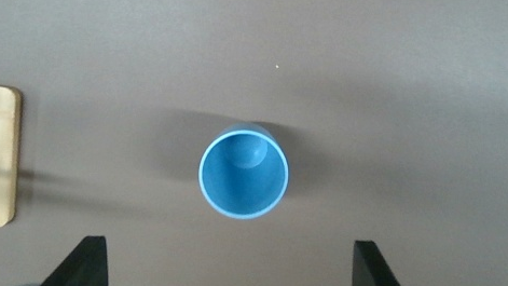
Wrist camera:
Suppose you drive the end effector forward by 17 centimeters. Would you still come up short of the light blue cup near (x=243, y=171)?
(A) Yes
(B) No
(A)

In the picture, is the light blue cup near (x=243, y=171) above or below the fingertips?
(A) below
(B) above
(B)

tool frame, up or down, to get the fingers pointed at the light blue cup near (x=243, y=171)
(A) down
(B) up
(A)

